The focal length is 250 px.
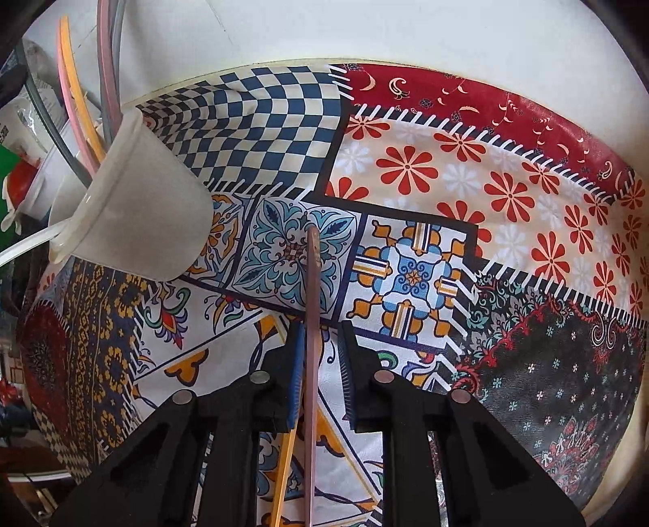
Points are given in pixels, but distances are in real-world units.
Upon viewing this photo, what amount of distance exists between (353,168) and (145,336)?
0.633ft

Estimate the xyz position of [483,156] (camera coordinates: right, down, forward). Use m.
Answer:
(0.117, -0.078, 0.135)

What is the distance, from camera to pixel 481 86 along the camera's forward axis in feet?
0.320

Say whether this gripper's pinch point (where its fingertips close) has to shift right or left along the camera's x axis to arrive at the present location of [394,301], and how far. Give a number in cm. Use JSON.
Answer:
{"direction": "right", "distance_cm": 4.0}

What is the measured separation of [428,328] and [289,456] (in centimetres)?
10.4

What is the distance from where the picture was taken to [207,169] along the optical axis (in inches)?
7.03

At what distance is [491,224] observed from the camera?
12.4cm

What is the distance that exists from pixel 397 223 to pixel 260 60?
0.170m

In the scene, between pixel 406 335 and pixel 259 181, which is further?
pixel 259 181

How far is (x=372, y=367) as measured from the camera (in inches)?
3.29

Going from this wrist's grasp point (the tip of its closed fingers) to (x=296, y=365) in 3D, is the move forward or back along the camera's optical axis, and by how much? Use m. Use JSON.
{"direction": "back", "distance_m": 0.043}

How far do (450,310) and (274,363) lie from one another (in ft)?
0.308

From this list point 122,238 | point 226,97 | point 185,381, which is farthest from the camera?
point 226,97

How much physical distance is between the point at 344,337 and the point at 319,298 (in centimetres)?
3.5

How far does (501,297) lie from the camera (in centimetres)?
11.3

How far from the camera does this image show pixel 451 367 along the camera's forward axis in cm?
11.1

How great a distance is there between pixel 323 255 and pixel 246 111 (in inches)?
6.08

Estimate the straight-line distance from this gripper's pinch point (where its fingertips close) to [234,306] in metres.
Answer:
0.054

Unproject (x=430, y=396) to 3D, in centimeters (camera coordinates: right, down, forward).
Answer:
(3.7, 4.2, 6.9)

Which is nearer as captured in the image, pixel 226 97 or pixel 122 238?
pixel 122 238

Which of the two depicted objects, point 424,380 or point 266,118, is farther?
point 266,118

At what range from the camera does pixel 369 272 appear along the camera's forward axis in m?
0.132

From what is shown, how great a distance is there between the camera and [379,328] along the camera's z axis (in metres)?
0.125

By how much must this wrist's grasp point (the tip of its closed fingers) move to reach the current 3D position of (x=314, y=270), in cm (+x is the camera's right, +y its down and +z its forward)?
(-0.2, -3.5, 0.4)

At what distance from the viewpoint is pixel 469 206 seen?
12.9 cm

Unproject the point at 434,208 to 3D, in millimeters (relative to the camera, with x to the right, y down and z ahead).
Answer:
(69, -35, 134)

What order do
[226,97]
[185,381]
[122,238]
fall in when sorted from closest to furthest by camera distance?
[122,238] < [185,381] < [226,97]
